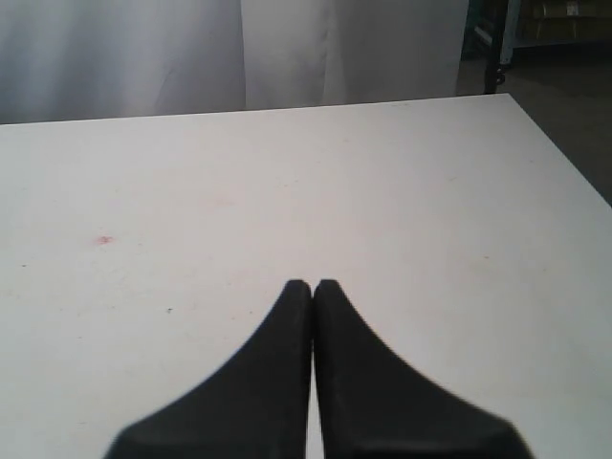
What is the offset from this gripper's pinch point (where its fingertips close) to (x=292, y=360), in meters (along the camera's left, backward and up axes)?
(0.004, 0.042, 0.009)

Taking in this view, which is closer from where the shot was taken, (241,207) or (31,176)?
(241,207)

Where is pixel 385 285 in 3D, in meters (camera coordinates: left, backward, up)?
(-0.064, -0.373, -0.060)

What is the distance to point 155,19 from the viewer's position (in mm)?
744

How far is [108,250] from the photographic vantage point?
1.421 feet

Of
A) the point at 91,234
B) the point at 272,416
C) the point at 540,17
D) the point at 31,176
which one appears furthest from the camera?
the point at 540,17

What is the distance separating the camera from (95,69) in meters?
0.786

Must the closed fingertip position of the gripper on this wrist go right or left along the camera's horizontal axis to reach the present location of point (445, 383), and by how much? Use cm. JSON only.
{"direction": "right", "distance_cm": 8.7}

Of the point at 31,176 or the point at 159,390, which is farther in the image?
the point at 31,176

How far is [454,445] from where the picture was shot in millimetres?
51

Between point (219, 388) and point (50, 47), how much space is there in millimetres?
857

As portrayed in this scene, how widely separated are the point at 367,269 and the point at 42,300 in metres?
0.265

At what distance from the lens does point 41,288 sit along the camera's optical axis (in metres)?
0.396

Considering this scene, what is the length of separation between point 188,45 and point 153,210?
0.388 m

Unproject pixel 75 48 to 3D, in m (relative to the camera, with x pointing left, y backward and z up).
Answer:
(0.372, -0.770, 0.262)

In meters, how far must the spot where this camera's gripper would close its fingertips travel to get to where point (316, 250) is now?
0.294

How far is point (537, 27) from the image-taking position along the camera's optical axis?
243.8 centimetres

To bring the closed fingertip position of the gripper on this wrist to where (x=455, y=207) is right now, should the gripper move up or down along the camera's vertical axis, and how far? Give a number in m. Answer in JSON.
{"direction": "up", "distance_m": 0.036}

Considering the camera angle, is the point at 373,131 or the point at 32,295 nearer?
the point at 32,295

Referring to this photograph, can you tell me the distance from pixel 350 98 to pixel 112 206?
18.41 inches

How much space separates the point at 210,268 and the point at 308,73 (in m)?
0.481

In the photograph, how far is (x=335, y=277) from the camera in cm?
38.4

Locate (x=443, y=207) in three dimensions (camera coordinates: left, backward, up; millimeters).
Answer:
(-132, -452, 2)

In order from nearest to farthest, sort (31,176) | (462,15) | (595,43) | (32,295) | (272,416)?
1. (272,416)
2. (32,295)
3. (31,176)
4. (462,15)
5. (595,43)

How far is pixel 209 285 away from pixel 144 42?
0.531 m

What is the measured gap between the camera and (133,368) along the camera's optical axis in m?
0.324

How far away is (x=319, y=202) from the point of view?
18.69 inches
